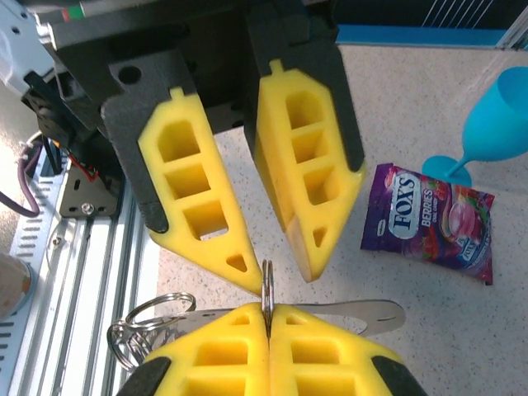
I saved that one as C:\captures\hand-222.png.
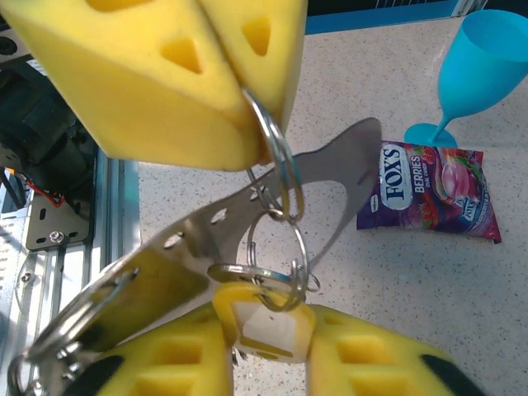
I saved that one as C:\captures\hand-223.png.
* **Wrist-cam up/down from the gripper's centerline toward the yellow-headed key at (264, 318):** up
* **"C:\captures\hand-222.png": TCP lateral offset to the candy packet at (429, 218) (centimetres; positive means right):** +21
